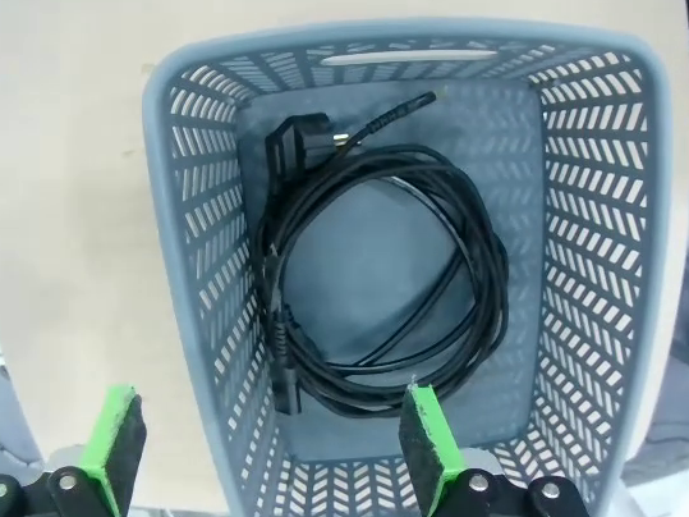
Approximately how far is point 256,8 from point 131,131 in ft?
0.379

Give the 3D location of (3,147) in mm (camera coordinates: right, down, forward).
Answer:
(-258, -85, 279)

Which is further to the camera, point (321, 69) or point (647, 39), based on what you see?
point (647, 39)

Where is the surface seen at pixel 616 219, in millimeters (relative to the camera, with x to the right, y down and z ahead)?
(143, -21, 216)

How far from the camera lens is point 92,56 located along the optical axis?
267 millimetres

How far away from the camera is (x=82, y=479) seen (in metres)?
0.077

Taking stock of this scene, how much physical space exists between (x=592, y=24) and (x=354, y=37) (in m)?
0.223

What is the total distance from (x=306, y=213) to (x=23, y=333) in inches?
10.50

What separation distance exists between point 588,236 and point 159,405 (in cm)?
33.1

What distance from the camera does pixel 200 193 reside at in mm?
208

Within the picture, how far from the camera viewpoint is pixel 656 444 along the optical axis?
138.6cm

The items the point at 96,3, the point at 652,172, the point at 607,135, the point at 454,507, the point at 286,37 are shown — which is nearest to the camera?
the point at 454,507

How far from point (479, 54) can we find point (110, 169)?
0.800 feet

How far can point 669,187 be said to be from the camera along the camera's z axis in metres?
0.177

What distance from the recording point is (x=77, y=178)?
0.948ft

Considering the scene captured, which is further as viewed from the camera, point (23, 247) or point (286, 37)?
point (23, 247)

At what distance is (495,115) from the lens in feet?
0.928

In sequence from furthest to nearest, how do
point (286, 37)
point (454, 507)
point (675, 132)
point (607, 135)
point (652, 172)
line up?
point (675, 132)
point (607, 135)
point (652, 172)
point (286, 37)
point (454, 507)

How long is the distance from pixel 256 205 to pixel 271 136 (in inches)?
2.04

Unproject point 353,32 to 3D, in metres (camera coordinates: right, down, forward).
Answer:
(0.003, -0.083, 0.159)

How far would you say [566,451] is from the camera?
0.920 ft

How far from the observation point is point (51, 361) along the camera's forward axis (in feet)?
1.073

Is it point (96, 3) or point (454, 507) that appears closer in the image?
point (454, 507)
